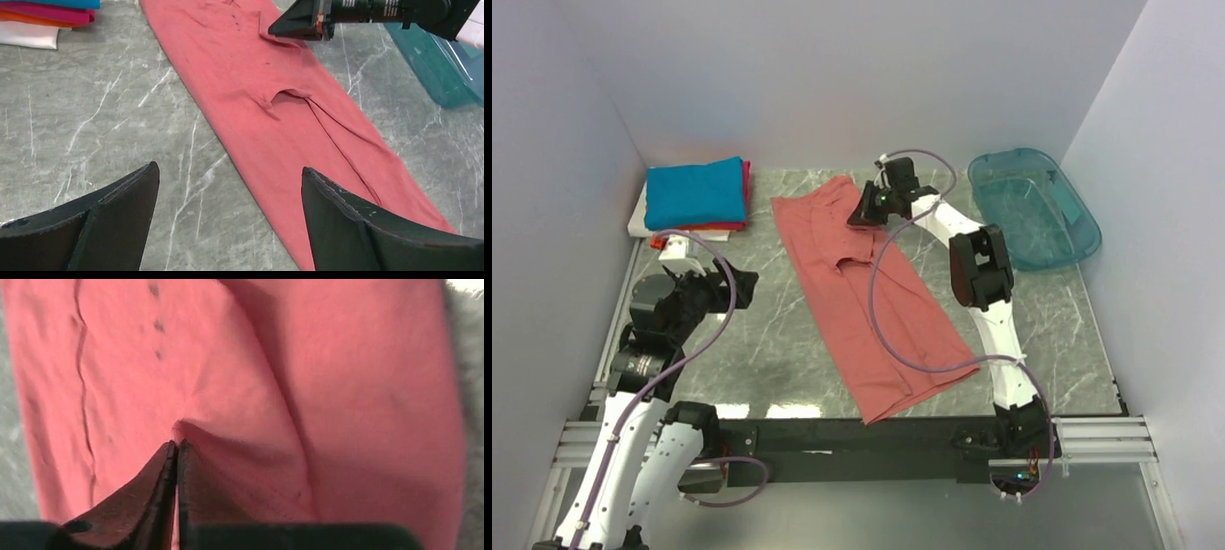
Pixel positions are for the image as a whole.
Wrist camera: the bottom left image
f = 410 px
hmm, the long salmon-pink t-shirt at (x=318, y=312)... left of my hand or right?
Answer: right
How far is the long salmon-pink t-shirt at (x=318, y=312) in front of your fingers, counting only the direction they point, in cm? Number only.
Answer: 1.9
